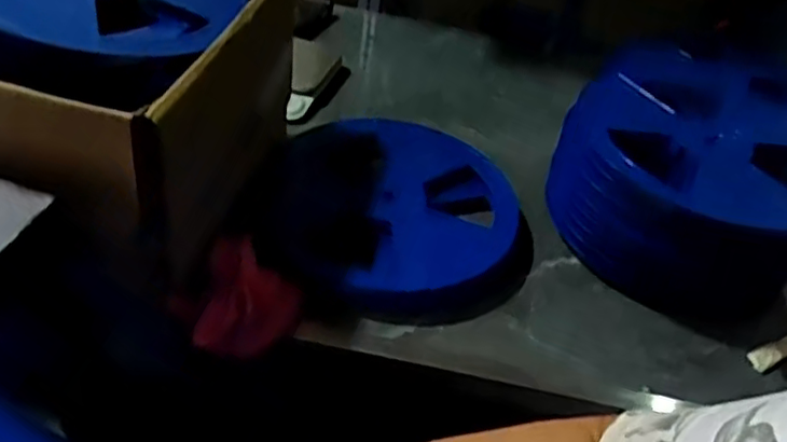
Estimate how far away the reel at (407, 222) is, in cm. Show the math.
Endpoints: (255, 227), (529, 227)
Real size ≈ 35.1 cm
Size in pixels = 529 - 255 = 274 px
Focal length ≈ 690 px
Depth = focal length × real size / size in pixels = 690 × 35.1 / 274 = 88.4 cm
